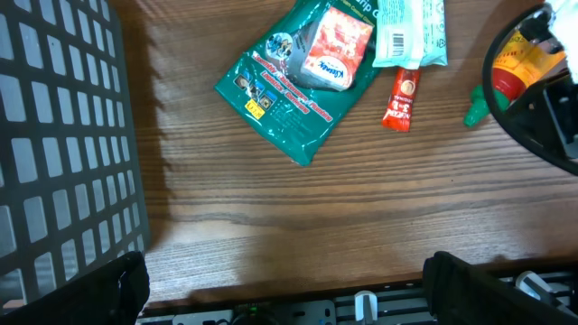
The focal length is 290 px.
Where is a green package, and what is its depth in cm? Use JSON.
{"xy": [295, 81], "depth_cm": 32.6}
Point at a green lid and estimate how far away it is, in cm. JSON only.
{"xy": [479, 112], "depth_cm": 33.0}
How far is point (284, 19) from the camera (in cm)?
32.5
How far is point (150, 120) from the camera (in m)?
0.35
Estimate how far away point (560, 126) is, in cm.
23.7
